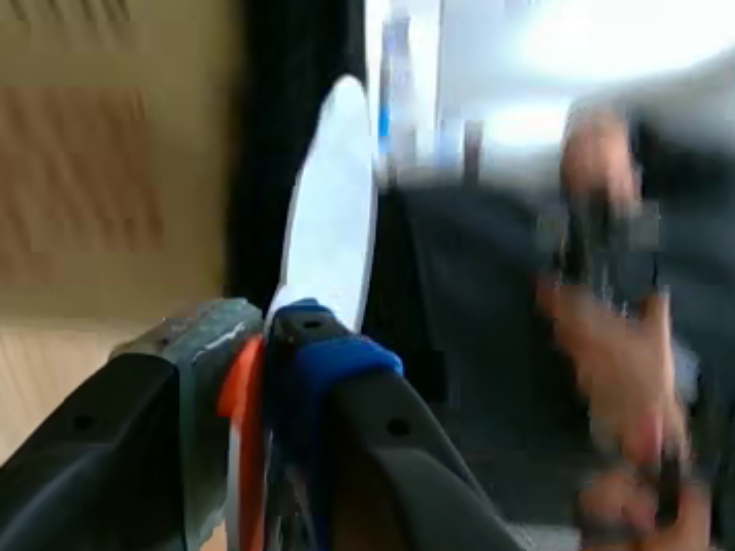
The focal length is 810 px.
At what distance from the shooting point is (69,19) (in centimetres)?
11.5

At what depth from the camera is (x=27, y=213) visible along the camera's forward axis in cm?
13.5

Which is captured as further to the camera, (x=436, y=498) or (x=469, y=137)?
(x=469, y=137)

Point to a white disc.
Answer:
(333, 205)

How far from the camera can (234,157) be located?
125mm

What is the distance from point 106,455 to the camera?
0.080m

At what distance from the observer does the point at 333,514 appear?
98 mm

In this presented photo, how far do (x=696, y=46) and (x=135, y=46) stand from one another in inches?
109.60

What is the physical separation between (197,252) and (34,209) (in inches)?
1.12

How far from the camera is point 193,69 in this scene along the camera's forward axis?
0.117 meters

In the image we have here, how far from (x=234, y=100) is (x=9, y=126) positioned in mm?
37

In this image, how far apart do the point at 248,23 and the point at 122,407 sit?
56 mm

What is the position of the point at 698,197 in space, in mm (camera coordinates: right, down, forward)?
(367, -87, 910)

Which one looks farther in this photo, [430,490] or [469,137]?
[469,137]

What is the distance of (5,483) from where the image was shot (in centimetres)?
7.3

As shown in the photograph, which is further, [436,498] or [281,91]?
[281,91]

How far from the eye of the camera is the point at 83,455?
0.258ft

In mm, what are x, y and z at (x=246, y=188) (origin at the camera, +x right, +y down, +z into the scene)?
(-19, -14, 129)
